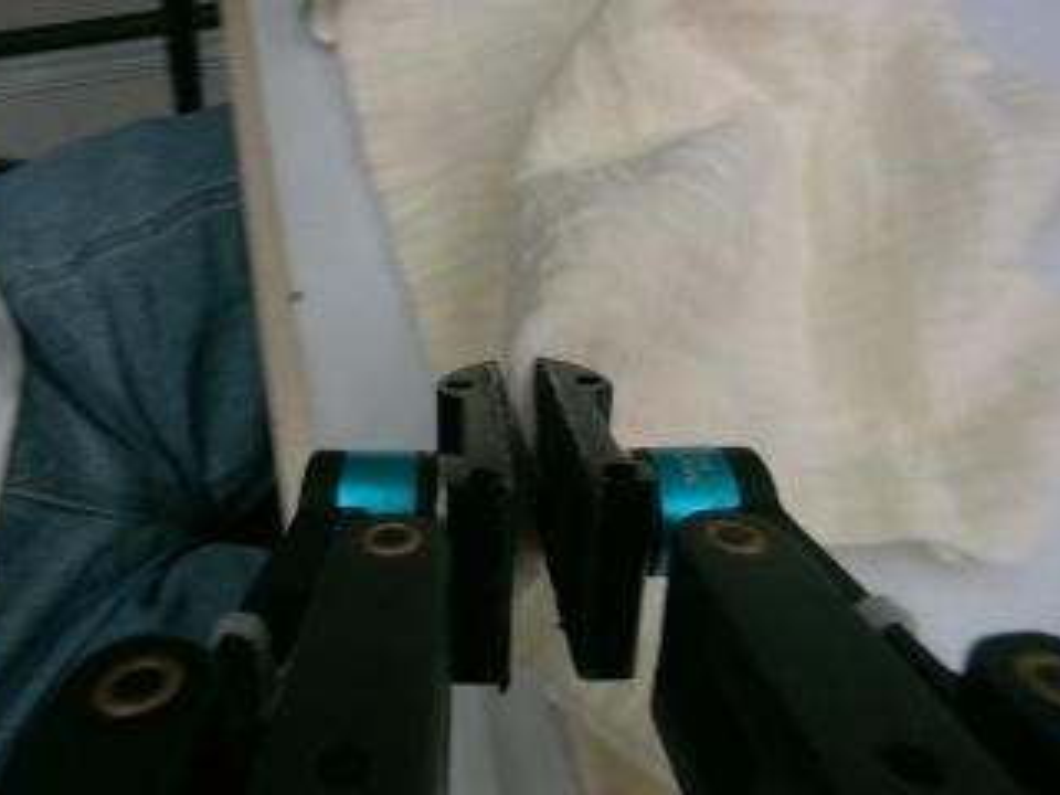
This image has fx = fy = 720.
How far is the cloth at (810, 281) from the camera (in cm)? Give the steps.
True span ≈ 15.6 cm
Opposite edges: (409, 281), (1031, 281)
Span in pixels = 1031 - 409 = 622 px
Depth = focal length × true span / span in pixels = 720 × 15.6 / 622 = 18.1 cm
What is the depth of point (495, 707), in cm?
13.7
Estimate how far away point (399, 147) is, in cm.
21.5
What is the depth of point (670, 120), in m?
0.203
